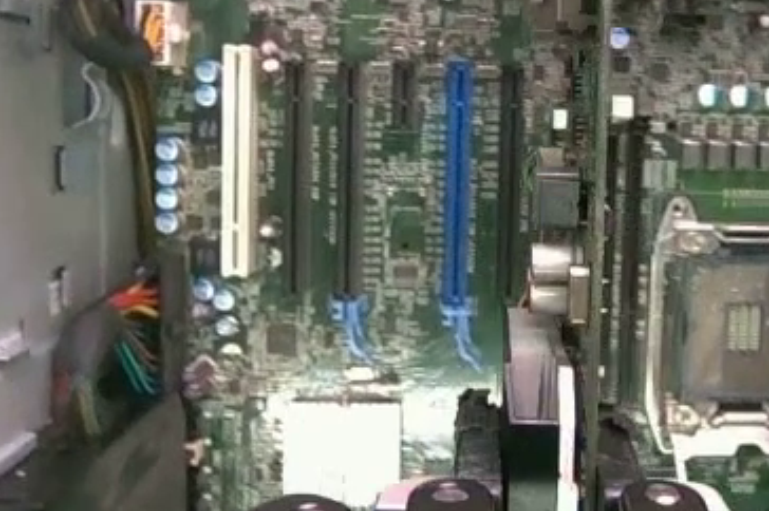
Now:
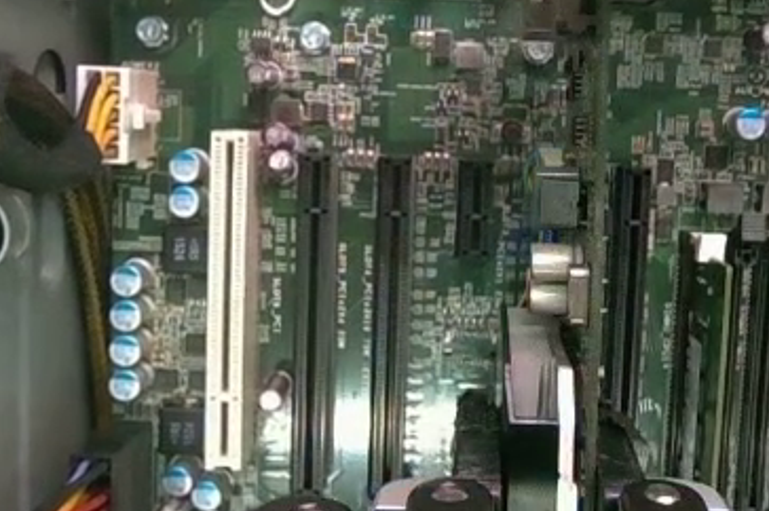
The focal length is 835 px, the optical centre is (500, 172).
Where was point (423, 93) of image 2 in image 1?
[369, 21]
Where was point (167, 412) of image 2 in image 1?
[195, 243]
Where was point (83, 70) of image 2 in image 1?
[139, 3]
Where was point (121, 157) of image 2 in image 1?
[165, 60]
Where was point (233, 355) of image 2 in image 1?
[241, 199]
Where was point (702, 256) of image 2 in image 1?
[557, 125]
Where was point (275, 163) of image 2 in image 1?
[268, 66]
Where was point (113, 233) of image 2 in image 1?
[156, 119]
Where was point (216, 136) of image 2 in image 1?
[227, 48]
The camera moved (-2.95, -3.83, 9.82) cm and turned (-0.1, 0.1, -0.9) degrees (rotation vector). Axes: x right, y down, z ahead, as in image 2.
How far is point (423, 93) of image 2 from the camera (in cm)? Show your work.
In image 1: (369, 21)
Lens distortion: small
With the camera's turn undone = (369, 21) rotated by (0.1, -0.1, 0.9) degrees = (370, 17)
Shift in y = 17 - 93 = -76 px
Pixels from centre = 17 - 172 = -155 px
Depth = (focal length * move down - pixels from centre * move ahead) / shift = (835 * (-3.83) - (-155) * 9.82) / (-76) = (-3198.05 - (-1522.1)) / (-76) = -1675.95 / (-76) = 22.1 cm
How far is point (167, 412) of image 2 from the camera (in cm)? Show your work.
In image 1: (195, 243)
Lens distortion: small
With the camera's turn undone = (195, 243) rotated by (0.1, -0.1, 0.9) degrees = (192, 237)
Shift in y = 237 - 412 = -175 px
Pixels from centre = 237 - 172 = 65 px
Depth = (focal length * move down - pixels from centre * move ahead) / shift = (835 * (-3.83) - 65 * 9.82) / (-175) = (-3198.05 - 638.3) / (-175) = -3836.35 / (-175) = 21.9 cm
